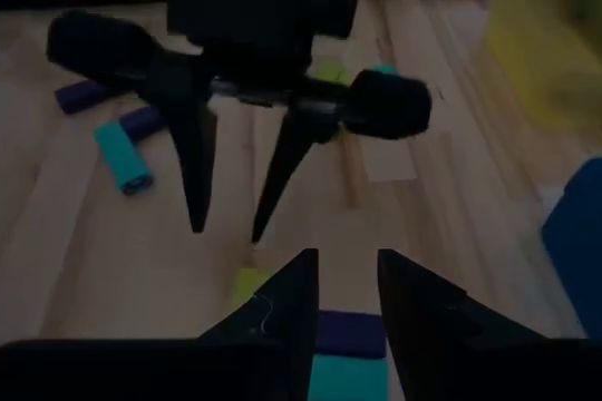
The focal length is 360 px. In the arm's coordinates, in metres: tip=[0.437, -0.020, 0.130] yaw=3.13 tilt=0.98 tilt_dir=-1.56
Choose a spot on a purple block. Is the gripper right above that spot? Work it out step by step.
Purple block: at (351, 332)
Going straight down, the gripper lands at: (337, 359)
Error right in the image ≈ 0.009 m
Error up in the image ≈ 0.016 m
Image right, in the arm's axes = (cos(yaw), sin(yaw)) = (cos(3.13), sin(3.13)) = (-1.000, 0.012)
Image up, in the arm's axes = (-sin(yaw), cos(yaw)) = (-0.012, -1.000)
Move = error right · image right + error up · image up = 0.009 · (-1.000, 0.012) + 0.016 · (-0.012, -1.000) = (-0.009, -0.016) m
Goal = tip + move = (0.437, -0.020) + (-0.009, -0.016) = (0.428, -0.036) m
Length of the move = √((-0.009)² + (-0.016)²) = 0.018 m
Lined up (within 0.02 m)? 0.018 < 0.02, so yes
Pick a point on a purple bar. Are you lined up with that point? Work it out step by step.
Purple bar: at (81, 95)
Going straight down, the gripper lands at: (337, 359)
Error right in the image ≈ -0.237 m
Error up in the image ≈ 0.232 m
Image right, in the arm's axes = (cos(yaw), sin(yaw)) = (cos(3.13), sin(3.13)) = (-1.000, 0.012)
Image up, in the arm's axes = (-sin(yaw), cos(yaw)) = (-0.012, -1.000)
Move = error right · image right + error up · image up = -0.237 · (-1.000, 0.012) + 0.232 · (-0.012, -1.000) = (0.234, -0.235) m
Goal = tip + move = (0.437, -0.020) + (0.234, -0.235) = (0.671, -0.255) m
Length of the move = √(0.234² + (-0.235)²) = 0.332 m
Lined up (within 0.02 m)? 0.332 ≥ 0.02, so no
